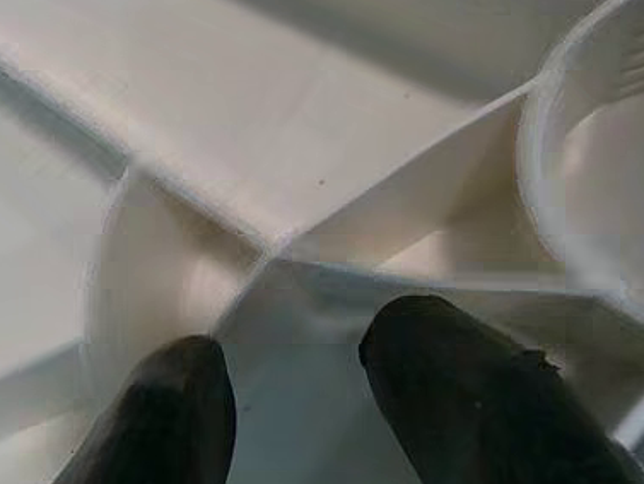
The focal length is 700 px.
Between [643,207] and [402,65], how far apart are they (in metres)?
0.046

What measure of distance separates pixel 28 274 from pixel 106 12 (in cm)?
5.9

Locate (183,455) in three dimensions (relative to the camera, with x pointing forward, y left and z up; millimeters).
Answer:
(68, 14, -21)

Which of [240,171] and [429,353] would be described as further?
[240,171]

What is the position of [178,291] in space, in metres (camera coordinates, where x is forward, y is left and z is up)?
(0.121, 0.026, -0.009)

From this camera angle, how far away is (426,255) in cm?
11.7

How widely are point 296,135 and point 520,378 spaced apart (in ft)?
0.226

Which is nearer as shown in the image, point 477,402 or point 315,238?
point 477,402

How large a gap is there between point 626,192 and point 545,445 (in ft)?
0.204

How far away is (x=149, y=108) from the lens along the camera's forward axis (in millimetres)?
137

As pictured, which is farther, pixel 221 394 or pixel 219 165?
pixel 219 165

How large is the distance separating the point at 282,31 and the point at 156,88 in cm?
2.8

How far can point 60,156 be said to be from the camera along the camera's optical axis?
0.464ft

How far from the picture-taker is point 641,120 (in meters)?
0.116

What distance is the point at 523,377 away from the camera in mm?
73

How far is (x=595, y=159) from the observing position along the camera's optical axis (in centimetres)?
11.7

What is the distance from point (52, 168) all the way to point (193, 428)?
8.9 cm

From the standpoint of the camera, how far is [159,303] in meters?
0.119

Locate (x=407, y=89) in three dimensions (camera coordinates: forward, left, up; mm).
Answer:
(124, -15, 27)

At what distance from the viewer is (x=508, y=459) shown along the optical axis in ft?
0.215

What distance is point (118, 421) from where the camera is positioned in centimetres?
7.1
